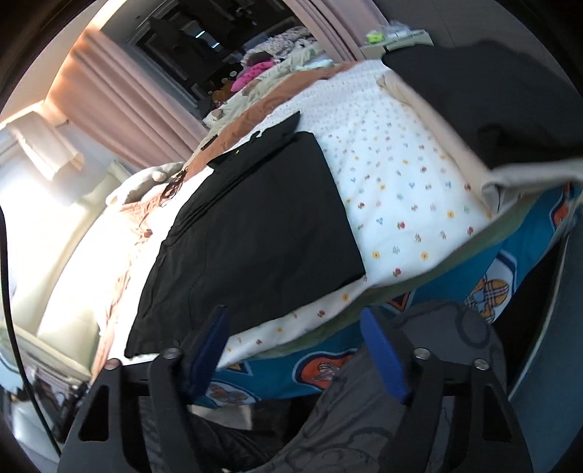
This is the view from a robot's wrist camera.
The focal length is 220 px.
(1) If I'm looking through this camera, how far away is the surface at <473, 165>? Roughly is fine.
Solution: 14 cm
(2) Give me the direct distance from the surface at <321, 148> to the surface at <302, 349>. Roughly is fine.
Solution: 31 cm
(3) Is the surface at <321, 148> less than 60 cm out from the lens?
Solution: Yes
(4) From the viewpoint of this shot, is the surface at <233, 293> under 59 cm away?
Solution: Yes
